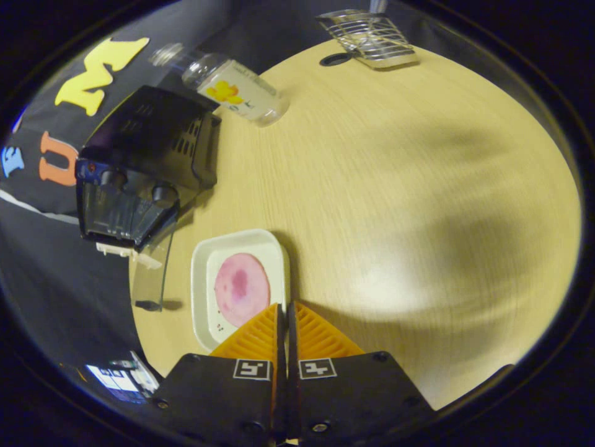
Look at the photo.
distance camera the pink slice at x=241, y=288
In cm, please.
Approximately 17.5 cm.

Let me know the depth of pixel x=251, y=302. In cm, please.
Approximately 16.4 cm.

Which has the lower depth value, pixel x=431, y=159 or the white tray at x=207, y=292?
Pixel x=431, y=159.

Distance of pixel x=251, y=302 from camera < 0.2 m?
Yes.

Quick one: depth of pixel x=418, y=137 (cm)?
Approximately 12.1 cm.

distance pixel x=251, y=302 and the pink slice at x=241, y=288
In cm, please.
Approximately 2.0 cm.

